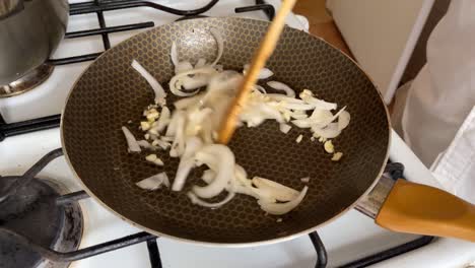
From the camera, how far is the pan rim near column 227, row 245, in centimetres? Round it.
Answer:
60 centimetres
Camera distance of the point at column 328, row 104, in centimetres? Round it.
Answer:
77 centimetres
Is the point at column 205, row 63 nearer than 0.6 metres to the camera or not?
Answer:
no
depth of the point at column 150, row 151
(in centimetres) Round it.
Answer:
72 centimetres
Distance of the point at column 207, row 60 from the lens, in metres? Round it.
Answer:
0.81 metres
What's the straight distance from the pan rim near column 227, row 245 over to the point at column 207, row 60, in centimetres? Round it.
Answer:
28 centimetres
